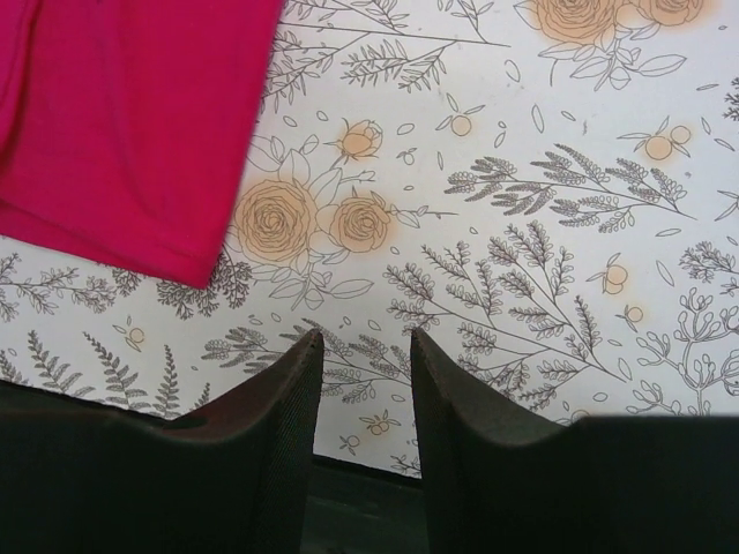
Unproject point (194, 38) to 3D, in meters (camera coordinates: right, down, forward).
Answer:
(-0.081, -0.113, 0.208)

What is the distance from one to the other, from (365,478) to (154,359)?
120mm

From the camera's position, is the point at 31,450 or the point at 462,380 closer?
the point at 31,450

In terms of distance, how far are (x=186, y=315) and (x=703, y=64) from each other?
0.27m

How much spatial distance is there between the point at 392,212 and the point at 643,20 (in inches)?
5.53

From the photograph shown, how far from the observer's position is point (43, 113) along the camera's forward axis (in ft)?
0.71

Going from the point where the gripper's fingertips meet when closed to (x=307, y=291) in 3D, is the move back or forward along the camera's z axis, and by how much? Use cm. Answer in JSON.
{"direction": "forward", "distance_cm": 6.8}

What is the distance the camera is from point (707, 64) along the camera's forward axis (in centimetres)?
19.9

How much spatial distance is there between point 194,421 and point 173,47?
0.20 metres

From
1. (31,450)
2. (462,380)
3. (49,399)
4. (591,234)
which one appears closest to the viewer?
(31,450)

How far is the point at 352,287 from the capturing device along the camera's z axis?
0.21 m

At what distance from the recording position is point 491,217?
209 mm

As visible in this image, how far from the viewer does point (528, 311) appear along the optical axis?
0.21m

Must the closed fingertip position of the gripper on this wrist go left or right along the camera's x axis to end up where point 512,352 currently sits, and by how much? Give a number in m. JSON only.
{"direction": "right", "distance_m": 0.068}

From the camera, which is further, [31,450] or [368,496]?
[368,496]

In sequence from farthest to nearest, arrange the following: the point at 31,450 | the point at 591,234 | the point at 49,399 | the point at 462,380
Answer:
the point at 49,399, the point at 591,234, the point at 462,380, the point at 31,450

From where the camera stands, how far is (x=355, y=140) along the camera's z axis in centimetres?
21.2

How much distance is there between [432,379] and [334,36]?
177 mm

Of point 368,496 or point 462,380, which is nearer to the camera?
point 462,380

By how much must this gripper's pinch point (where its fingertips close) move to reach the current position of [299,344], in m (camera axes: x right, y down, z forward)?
(-0.019, -0.001, -0.019)

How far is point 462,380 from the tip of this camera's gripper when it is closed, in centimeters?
5.4

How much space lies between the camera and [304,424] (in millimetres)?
107

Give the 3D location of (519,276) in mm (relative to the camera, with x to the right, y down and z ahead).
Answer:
(69, -3, 210)

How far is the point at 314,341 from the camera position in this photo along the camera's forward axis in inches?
5.23

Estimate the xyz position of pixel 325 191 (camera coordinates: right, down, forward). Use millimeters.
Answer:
(-21, -43, 214)

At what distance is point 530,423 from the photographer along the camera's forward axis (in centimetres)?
7.4

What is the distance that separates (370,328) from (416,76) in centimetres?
11.9
